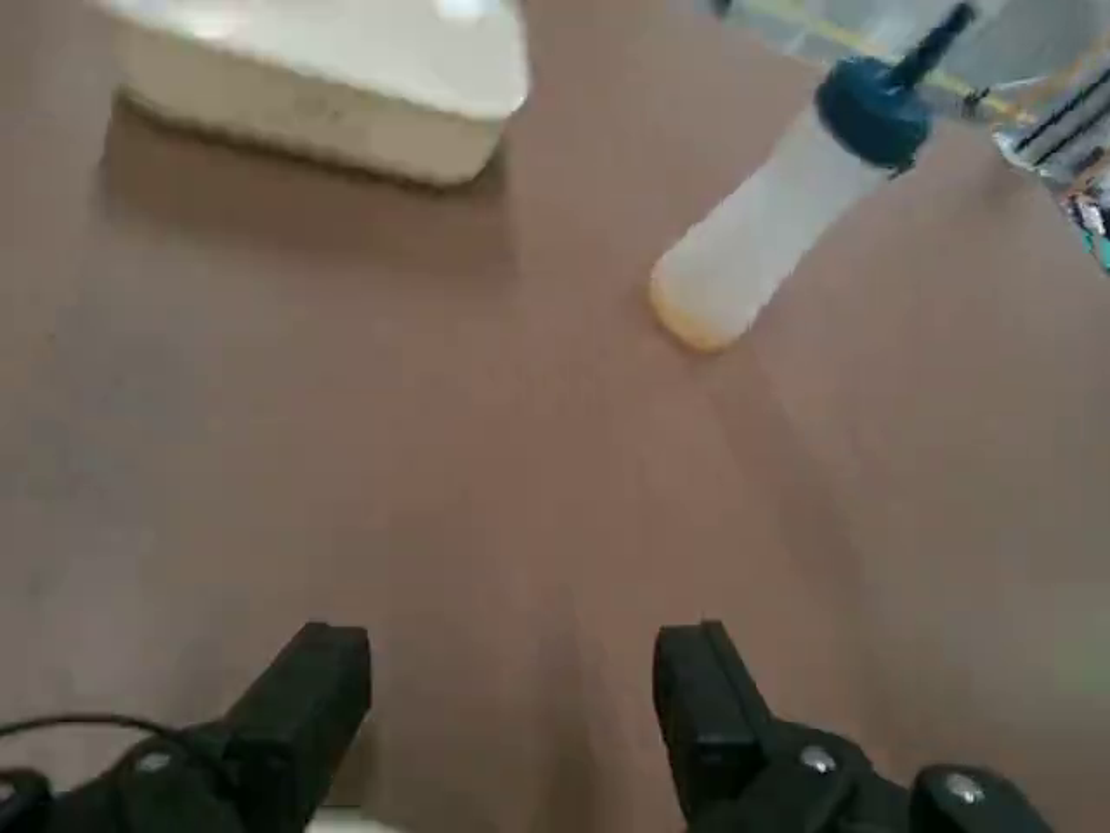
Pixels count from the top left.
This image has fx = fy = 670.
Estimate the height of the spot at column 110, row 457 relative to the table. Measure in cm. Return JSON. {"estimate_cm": 0.0}
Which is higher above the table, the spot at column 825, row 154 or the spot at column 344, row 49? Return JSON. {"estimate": "spot at column 825, row 154"}
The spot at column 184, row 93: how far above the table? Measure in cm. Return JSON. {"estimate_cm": 2.4}
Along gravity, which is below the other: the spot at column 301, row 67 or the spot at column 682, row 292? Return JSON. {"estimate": "spot at column 682, row 292"}
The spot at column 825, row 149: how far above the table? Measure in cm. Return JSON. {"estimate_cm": 14.0}
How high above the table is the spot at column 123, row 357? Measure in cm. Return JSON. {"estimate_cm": 0.0}
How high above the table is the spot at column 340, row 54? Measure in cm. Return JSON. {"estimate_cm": 6.3}
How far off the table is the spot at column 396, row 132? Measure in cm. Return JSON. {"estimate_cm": 3.6}
